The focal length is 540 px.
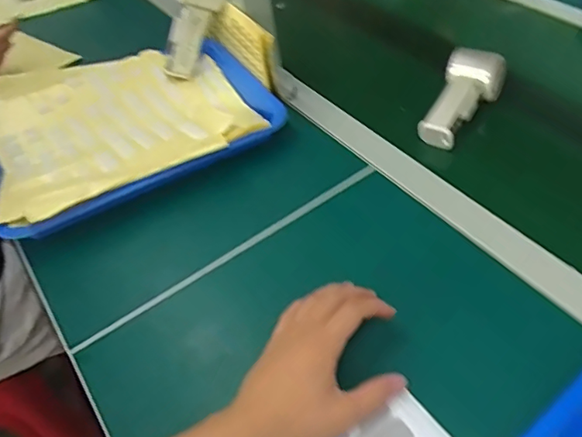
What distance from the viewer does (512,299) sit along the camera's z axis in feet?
2.243

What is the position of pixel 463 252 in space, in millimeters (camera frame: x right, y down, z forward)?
(219, 43, 678)

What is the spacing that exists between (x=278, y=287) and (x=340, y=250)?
83 mm

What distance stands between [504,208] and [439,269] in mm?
447

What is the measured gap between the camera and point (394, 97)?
171.5 centimetres

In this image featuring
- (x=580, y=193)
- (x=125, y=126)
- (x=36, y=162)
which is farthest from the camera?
(x=580, y=193)

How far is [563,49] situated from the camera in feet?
2.879

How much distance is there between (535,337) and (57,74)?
28.22 inches

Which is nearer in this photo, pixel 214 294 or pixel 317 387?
pixel 317 387

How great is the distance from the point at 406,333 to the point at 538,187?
1.648 feet

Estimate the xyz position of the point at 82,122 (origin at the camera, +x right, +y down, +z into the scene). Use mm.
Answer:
(-262, -124, 710)

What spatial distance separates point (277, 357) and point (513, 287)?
1.283ft

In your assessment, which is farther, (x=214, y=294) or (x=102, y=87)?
(x=102, y=87)

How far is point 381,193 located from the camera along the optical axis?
0.625 meters

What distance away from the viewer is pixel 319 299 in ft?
1.505

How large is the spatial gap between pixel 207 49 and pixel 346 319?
488 millimetres

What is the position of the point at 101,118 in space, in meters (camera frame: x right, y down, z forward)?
(-0.242, -0.129, 0.716)

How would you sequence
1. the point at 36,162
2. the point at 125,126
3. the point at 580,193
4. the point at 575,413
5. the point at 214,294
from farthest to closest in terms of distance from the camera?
the point at 580,193 > the point at 125,126 > the point at 36,162 > the point at 214,294 > the point at 575,413

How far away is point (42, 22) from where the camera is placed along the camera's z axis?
98.8 cm

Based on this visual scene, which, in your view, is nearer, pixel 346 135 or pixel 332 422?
pixel 332 422

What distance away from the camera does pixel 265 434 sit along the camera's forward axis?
39.0 cm

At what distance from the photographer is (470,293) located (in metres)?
0.688

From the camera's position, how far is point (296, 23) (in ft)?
5.188
